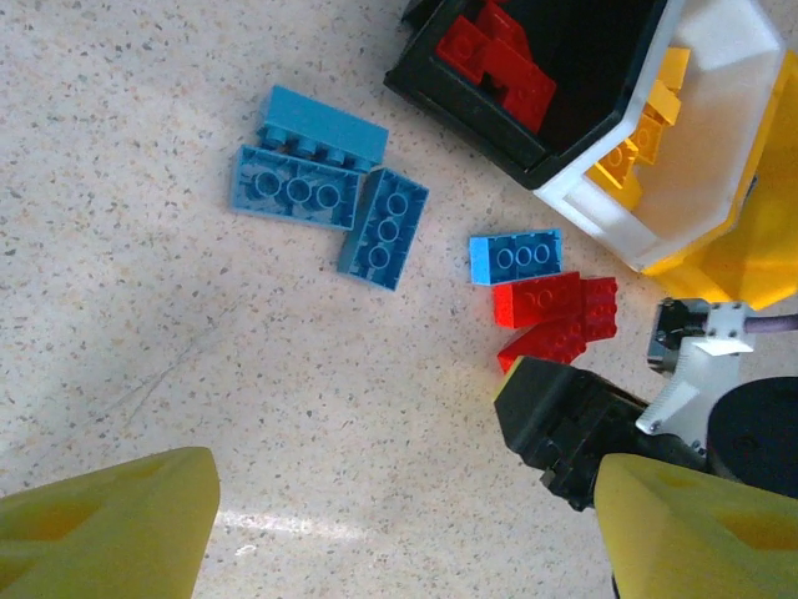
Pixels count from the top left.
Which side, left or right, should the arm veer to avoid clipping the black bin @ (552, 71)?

left

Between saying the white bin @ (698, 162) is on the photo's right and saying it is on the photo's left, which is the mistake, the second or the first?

the second

